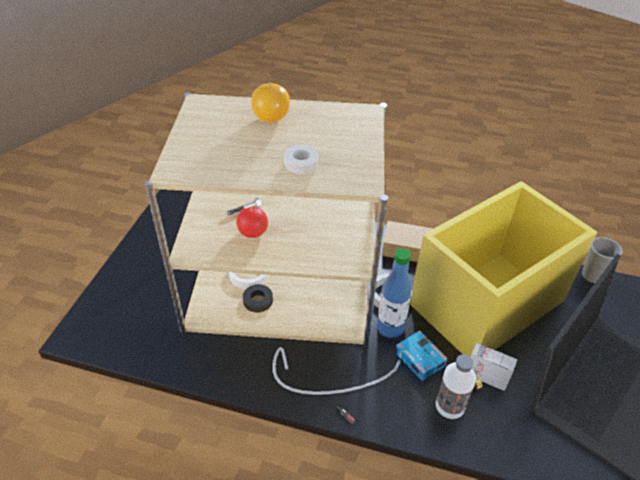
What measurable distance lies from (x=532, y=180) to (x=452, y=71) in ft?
3.43

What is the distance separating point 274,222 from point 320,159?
0.23 meters

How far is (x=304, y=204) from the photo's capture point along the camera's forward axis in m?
1.27

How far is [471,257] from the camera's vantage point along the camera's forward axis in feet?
4.53

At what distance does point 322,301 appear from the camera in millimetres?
1342

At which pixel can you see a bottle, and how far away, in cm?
[456,387], 108.1 cm

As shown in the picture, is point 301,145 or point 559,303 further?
point 559,303

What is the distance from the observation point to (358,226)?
4.026 ft

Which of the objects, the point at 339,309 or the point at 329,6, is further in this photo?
the point at 329,6

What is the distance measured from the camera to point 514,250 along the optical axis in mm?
1421

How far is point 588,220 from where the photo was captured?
261.0cm

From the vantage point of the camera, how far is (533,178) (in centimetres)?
281.5

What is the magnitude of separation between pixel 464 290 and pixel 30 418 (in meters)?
1.48

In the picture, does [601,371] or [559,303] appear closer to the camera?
[601,371]

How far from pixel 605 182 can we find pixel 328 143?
2.17 meters

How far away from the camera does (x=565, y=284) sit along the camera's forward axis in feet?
4.27

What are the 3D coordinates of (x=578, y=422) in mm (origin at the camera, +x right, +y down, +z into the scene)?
(496, 350, 1139)

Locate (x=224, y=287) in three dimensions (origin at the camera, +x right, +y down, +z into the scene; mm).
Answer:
(-220, 109, 1366)
